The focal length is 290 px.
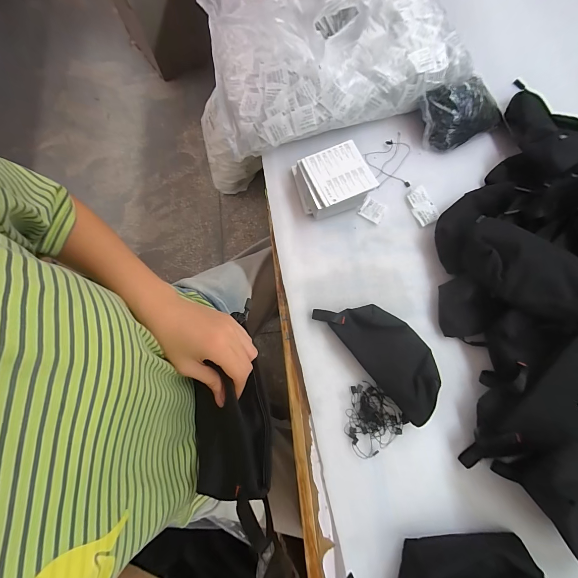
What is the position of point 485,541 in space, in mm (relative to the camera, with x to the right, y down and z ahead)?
(252, 324, 372)

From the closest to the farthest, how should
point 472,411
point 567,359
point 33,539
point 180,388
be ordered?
point 33,539 → point 180,388 → point 567,359 → point 472,411

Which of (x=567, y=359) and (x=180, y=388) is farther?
(x=567, y=359)

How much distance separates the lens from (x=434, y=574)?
13.90 inches

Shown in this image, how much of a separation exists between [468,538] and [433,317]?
29.5 cm

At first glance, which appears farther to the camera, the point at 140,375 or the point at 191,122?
the point at 191,122

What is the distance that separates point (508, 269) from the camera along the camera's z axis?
413mm

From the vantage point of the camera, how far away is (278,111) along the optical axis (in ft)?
1.64

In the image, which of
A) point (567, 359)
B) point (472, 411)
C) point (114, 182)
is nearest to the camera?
point (567, 359)

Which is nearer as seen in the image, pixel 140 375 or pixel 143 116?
pixel 140 375

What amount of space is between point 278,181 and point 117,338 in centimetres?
41.5

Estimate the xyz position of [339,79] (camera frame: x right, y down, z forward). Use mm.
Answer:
(85, -353, 489)

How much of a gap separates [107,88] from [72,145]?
14.50 inches

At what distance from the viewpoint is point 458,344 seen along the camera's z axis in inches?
18.15

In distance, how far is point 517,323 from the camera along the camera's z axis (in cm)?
42.2

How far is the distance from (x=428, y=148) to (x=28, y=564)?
0.71 m

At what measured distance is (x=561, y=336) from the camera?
0.40 meters

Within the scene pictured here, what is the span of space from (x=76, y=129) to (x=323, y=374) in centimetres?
184.5

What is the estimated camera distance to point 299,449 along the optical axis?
1.391ft

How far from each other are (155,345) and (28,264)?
0.12 meters

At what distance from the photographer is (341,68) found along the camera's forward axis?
49.0cm

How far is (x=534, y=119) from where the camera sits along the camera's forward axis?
51.5 centimetres

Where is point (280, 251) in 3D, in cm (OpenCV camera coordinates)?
(-1.4, -6.4, 50.3)
